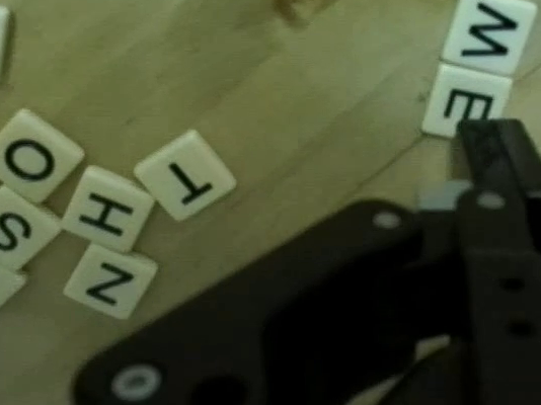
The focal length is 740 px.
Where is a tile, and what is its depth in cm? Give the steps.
Location: (181, 174)
Endpoints: (156, 198), (216, 155)
Span in the image = sqrt((216 - 156)**2 + (198 - 155)**2) = 74 px
True span ~ 1.9 cm
Distance = focal length * true span / span in the image = 740 * 1.9 / 74 = 19.0 cm
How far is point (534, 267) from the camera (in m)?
0.101
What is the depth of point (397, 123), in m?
0.189
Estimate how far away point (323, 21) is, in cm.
17.7
